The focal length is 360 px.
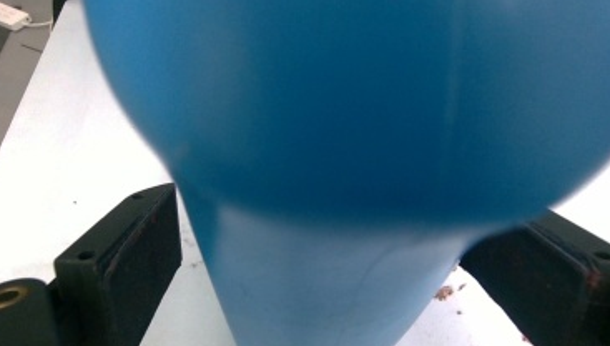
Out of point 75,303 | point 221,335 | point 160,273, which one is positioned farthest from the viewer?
point 221,335

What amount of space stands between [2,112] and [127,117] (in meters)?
1.176

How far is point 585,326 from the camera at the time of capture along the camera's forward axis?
2.61 inches

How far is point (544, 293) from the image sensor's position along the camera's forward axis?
0.243 feet

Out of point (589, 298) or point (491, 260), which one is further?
point (491, 260)

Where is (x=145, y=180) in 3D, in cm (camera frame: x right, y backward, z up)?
(-9.2, -20.3, -0.4)

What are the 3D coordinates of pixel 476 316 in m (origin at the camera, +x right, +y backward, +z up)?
(0.080, -0.171, -0.068)

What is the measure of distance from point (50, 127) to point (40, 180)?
42 millimetres

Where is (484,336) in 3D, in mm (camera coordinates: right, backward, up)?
(82, -166, -75)

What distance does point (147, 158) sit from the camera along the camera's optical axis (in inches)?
8.37

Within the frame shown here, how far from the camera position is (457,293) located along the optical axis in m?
0.178

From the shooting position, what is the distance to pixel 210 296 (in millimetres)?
168

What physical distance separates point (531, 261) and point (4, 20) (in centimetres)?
176.7

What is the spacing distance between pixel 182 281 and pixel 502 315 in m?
0.154

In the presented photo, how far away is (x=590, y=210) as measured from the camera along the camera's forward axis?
21.3cm

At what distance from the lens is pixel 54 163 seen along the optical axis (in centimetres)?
20.6

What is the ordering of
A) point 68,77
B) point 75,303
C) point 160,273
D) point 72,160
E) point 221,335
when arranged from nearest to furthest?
point 75,303 → point 160,273 → point 221,335 → point 72,160 → point 68,77

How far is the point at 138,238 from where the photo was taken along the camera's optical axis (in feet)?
0.243

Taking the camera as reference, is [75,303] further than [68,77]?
No

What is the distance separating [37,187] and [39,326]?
0.602 feet

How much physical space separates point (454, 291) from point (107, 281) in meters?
0.163

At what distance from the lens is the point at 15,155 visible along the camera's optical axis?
20.8 centimetres

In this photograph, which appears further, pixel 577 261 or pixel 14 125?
pixel 14 125
